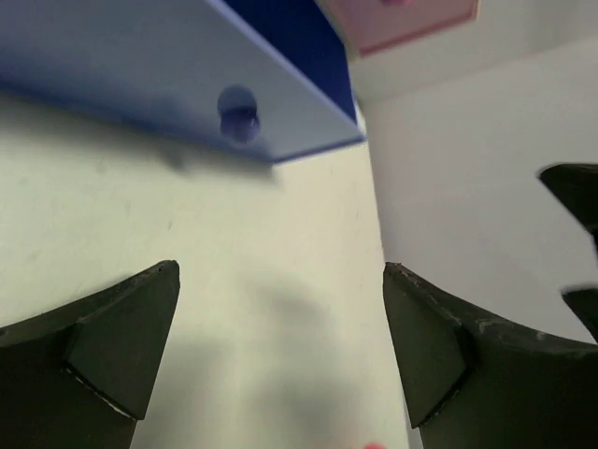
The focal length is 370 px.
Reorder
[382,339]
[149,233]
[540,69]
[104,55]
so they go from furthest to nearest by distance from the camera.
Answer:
[540,69], [382,339], [149,233], [104,55]

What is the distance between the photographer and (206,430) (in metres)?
0.174

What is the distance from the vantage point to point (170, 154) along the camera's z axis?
0.612 ft

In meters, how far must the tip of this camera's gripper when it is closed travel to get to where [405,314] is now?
0.054

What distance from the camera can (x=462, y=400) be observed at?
0.079 meters

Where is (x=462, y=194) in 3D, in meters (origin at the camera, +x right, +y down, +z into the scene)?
(0.318, -0.063, 0.682)

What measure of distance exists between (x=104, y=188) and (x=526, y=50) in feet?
2.640

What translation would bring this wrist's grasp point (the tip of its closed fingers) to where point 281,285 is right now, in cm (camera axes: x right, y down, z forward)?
(-0.2, 2.6, 12.2)

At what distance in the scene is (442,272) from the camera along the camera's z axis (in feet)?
2.178

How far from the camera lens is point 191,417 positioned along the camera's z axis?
0.545 feet

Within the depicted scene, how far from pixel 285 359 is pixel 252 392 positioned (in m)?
0.047

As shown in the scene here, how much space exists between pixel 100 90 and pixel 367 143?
25.71 inches

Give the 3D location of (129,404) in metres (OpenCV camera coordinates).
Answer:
(-0.048, 0.052, 0.106)

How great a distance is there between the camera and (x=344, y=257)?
0.432 m

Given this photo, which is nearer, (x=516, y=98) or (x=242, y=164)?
(x=242, y=164)

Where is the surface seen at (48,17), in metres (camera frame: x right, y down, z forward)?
(-0.060, -0.052, 0.089)

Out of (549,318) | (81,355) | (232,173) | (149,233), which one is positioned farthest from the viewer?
(549,318)

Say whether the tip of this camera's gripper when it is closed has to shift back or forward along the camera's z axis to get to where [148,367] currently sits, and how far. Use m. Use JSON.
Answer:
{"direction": "back", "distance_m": 0.030}

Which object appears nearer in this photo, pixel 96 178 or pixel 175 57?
pixel 175 57

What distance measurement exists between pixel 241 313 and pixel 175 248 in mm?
64

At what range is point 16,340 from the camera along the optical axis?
0.068 meters

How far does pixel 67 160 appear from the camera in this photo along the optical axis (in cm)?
13.5

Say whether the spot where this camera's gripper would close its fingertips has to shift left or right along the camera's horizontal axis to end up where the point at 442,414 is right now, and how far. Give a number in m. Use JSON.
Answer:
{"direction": "right", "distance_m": 0.042}

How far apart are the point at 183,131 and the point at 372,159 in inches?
25.01

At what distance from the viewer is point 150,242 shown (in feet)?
0.538

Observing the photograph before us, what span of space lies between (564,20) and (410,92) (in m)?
0.272

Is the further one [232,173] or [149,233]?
[232,173]
